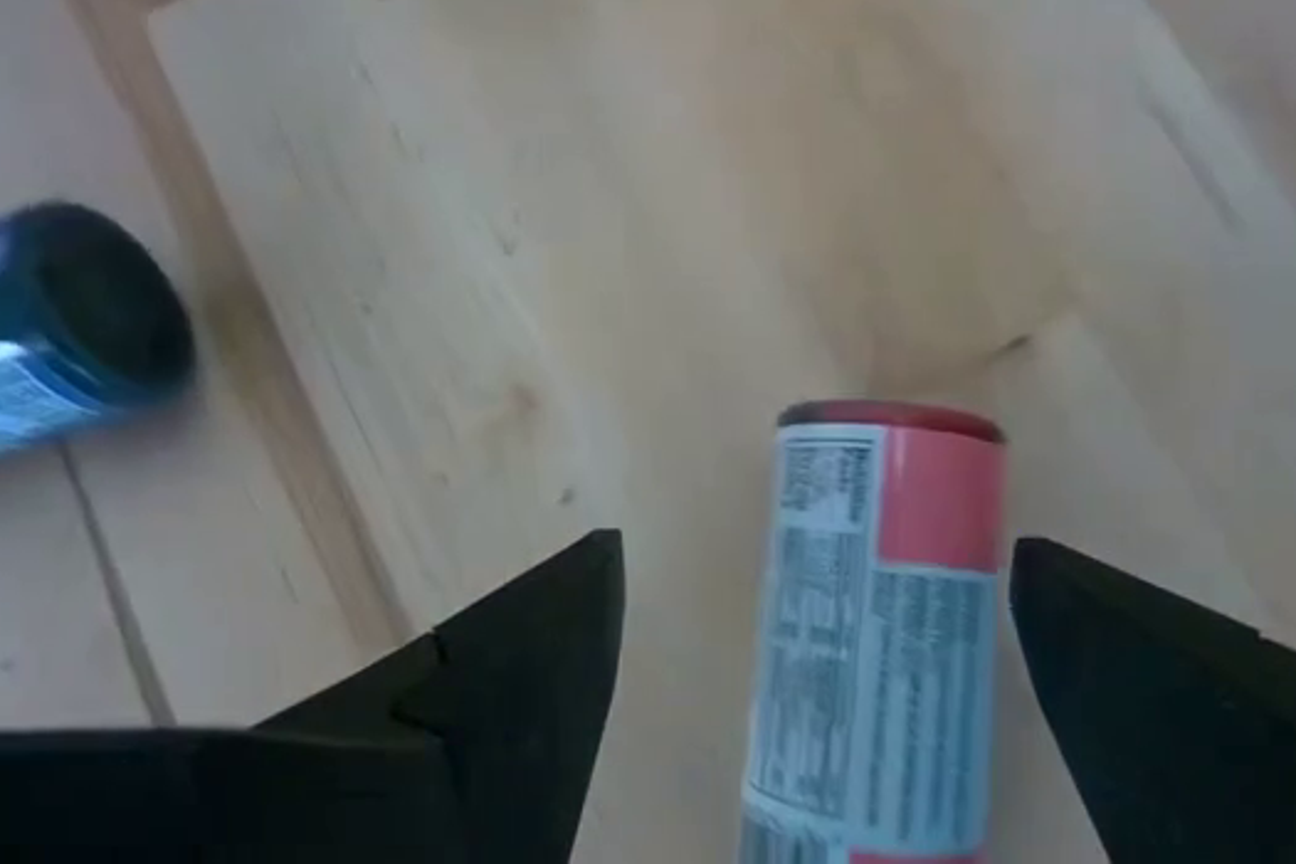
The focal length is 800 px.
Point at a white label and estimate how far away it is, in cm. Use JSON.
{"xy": [884, 623], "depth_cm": 10.3}
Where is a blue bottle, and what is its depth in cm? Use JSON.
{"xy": [50, 346], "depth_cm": 11.8}
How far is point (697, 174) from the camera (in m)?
0.151
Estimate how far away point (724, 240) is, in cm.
14.8
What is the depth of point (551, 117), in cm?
15.4
